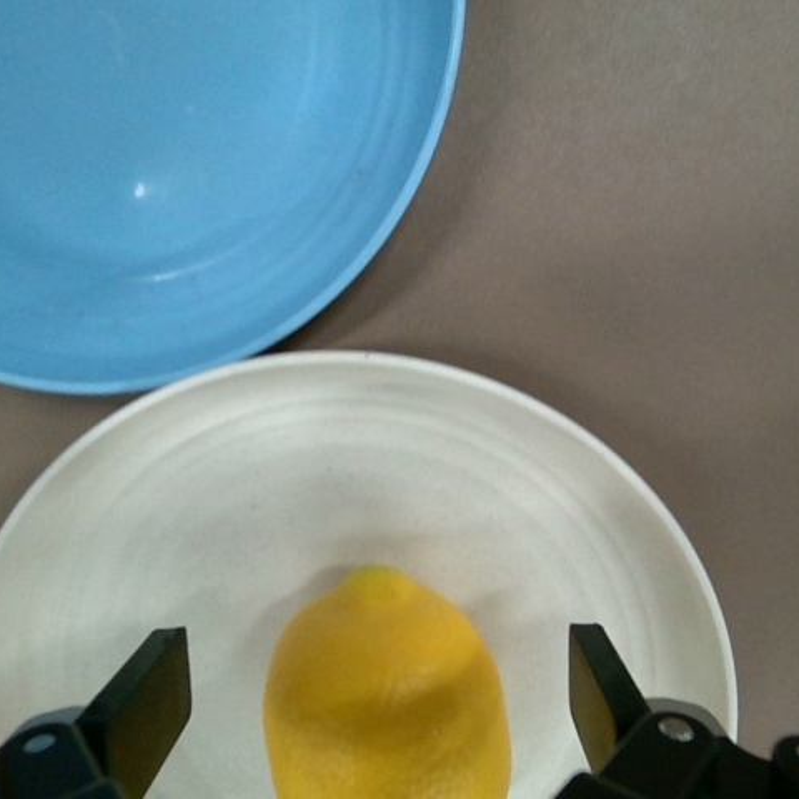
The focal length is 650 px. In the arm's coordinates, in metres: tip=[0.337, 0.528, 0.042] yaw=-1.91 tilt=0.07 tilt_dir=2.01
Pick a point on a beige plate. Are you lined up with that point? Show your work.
Beige plate: at (335, 448)
Going straight down, the gripper lands at: (381, 629)
Offset right in the image ≈ -0.015 m
Offset up in the image ≈ 0.042 m
Image right, in the arm's axes = (cos(yaw), sin(yaw)) = (cos(-1.91), sin(-1.91)) = (-0.333, -0.943)
Image up, in the arm's axes = (-sin(yaw), cos(yaw)) = (0.943, -0.333)
Move = offset right * image right + offset up * image up = -0.015 * (-0.333, -0.943) + 0.042 * (0.943, -0.333) = (0.045, 0.000) m
New position = tip + move = (0.337, 0.528) + (0.045, 0.000) = (0.382, 0.528) m
Length of the move = sqrt(0.045^2 + 0.000^2) = 0.045 m
Lined up (within 0.02 m)? 0.045 >= 0.02, so no
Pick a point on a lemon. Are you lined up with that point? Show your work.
Lemon: at (385, 691)
Going straight down, the gripper lands at: (381, 629)
Offset right in the image ≈ 0.001 m
Offset up in the image ≈ -0.010 m
Image right, in the arm's axes = (cos(yaw), sin(yaw)) = (cos(-1.91), sin(-1.91)) = (-0.333, -0.943)
Image up, in the arm's axes = (-sin(yaw), cos(yaw)) = (0.943, -0.333)
Move = offset right * image right + offset up * image up = 0.001 * (-0.333, -0.943) + (-0.010) * (0.943, -0.333) = (-0.010, 0.002) m
New position = tip + move = (0.337, 0.528) + (-0.010, 0.002) = (0.327, 0.530) m
Length of the move = sqrt((-0.010)^2 + 0.002^2) = 0.010 m
Lined up (within 0.02 m)? 0.010 < 0.02, so yes
